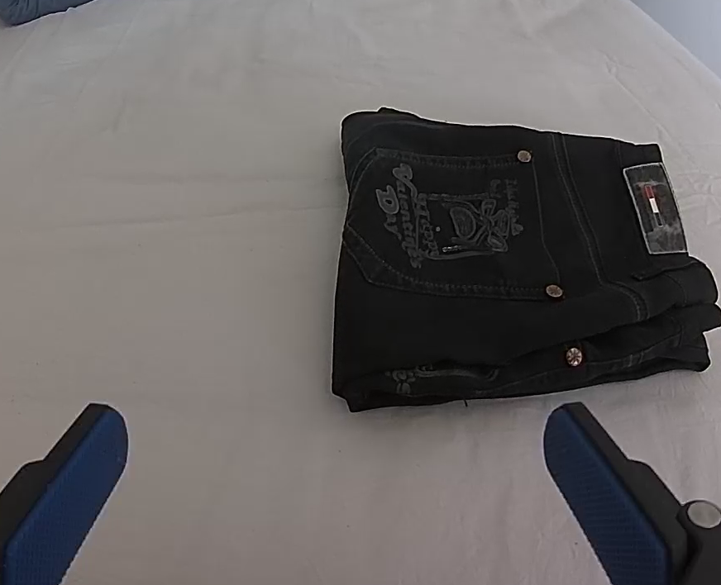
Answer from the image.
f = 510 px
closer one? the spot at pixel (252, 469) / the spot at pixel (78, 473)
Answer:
spot at pixel (78, 473)
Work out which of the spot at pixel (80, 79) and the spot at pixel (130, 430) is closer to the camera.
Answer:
spot at pixel (130, 430)
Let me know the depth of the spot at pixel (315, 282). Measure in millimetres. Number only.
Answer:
324
